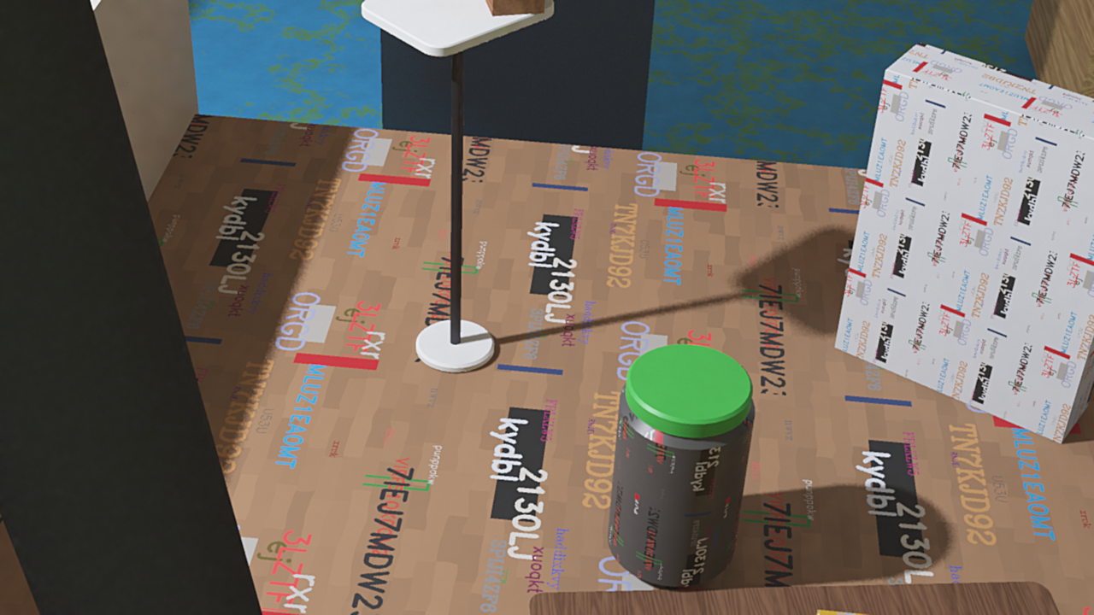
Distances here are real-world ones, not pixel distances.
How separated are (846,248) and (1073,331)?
293 millimetres

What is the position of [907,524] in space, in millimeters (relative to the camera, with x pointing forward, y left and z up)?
(1168, -257, -155)

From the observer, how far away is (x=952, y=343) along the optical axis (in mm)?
1261

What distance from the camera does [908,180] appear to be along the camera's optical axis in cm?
121.5

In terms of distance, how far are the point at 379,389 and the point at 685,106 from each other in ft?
6.044

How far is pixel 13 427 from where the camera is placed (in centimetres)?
52.9

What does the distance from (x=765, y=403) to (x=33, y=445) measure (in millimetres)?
811

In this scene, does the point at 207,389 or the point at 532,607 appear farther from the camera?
the point at 207,389

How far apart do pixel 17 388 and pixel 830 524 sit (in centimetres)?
75.4

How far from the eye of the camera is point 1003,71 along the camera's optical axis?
3.892ft

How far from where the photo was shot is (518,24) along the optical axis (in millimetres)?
1116

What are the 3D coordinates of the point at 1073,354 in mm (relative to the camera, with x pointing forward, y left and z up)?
(1202, -387, -35)

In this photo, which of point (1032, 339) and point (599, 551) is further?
point (1032, 339)

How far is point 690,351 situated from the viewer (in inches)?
42.31

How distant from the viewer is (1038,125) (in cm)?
113.1

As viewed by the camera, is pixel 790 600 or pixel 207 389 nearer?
pixel 790 600

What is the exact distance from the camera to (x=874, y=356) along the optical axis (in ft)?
4.304
